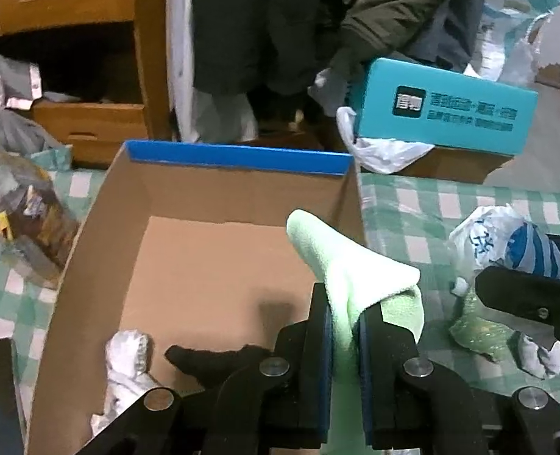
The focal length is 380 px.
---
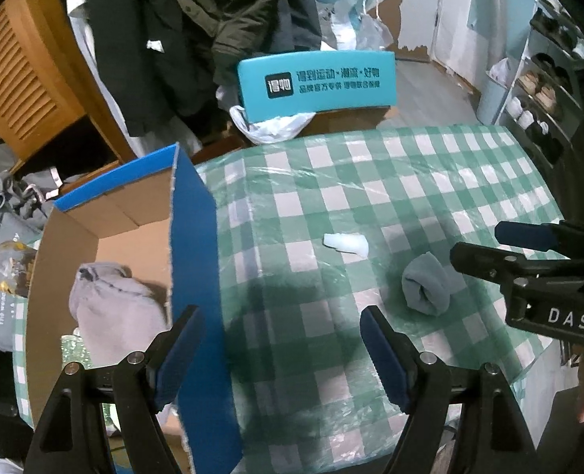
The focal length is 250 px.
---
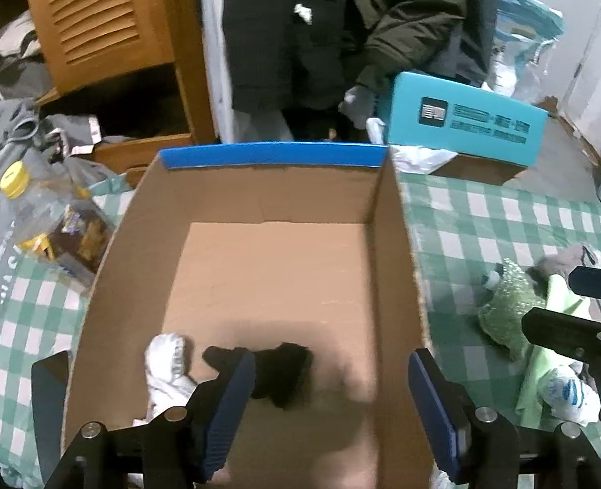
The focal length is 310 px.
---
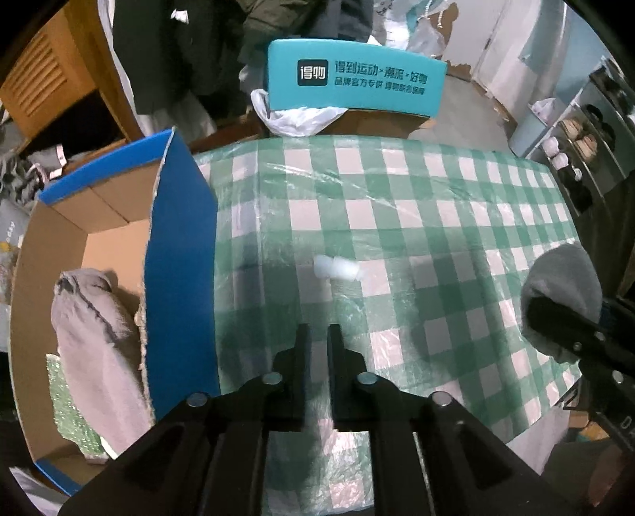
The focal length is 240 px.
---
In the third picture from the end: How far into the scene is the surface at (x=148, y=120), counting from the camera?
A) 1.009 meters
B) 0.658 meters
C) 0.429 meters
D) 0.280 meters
C)
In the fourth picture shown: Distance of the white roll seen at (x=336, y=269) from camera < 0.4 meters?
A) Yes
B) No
A)
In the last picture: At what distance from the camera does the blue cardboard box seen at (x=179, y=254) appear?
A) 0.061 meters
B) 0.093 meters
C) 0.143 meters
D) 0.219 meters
C)
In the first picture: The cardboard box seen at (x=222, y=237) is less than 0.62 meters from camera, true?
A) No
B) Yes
B)
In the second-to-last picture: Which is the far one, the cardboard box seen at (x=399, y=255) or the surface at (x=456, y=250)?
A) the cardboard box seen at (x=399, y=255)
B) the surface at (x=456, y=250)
B)
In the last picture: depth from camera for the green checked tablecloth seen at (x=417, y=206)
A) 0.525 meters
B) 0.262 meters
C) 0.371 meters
B)
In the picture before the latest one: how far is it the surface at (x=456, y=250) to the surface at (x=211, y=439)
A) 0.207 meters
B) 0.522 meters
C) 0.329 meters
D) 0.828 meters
C)
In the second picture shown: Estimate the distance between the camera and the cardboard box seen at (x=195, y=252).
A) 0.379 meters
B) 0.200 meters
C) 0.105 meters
B)
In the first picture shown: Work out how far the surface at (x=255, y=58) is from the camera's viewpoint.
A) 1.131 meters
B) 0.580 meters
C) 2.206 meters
B)
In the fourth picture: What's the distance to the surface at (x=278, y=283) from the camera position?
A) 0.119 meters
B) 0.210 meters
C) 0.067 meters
B)
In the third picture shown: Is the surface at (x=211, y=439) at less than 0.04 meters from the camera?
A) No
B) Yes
A)
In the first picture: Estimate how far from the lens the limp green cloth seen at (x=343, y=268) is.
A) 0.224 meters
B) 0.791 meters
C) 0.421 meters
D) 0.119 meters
D)
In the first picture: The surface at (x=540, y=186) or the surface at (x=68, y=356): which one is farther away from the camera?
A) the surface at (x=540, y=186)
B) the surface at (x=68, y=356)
A)
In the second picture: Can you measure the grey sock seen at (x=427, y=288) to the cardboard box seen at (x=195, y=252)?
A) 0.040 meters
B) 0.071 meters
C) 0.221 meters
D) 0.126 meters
C)
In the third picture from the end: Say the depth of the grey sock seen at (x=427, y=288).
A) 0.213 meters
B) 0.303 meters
A)
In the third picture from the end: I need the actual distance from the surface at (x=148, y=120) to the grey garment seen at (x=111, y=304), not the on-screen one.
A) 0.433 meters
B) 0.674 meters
A)
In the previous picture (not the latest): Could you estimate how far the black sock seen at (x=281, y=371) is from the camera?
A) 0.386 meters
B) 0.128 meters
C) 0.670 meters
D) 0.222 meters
D)
